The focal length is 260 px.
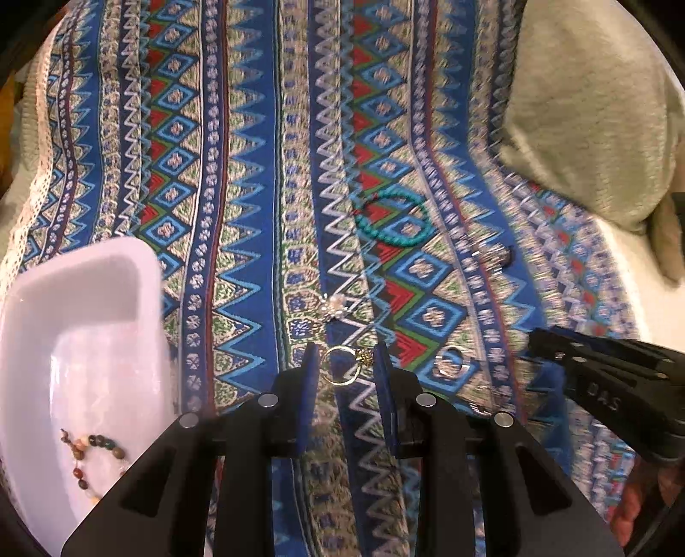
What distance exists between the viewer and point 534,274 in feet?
0.62

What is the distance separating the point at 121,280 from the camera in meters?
0.12

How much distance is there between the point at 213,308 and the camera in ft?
0.57

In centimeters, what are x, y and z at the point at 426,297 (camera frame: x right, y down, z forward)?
(6.0, 0.9, 18.0)

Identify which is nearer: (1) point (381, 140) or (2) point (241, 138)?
(2) point (241, 138)

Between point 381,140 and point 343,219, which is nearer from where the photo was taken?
point 343,219

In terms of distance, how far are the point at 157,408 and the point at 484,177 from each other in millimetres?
329

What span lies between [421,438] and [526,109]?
33.2cm

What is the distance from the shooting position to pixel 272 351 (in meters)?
0.16

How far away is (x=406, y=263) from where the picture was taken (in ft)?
0.62

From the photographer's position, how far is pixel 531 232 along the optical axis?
21.0cm

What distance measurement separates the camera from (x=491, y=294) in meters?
0.18

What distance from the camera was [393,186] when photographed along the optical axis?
0.732 ft

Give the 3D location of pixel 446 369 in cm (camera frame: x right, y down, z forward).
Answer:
(6.9, 5.6, 15.9)

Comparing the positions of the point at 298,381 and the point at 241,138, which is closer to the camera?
the point at 298,381

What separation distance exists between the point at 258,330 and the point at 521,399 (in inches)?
7.68

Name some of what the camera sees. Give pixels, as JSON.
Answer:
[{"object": "white tray", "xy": [26, 343]}, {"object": "turquoise bead bracelet", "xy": [392, 219]}, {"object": "brown beaded bracelet", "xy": [92, 454]}, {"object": "gold ring", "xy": [343, 365]}, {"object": "silver ring", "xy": [450, 362]}]

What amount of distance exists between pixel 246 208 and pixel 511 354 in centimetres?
24.4
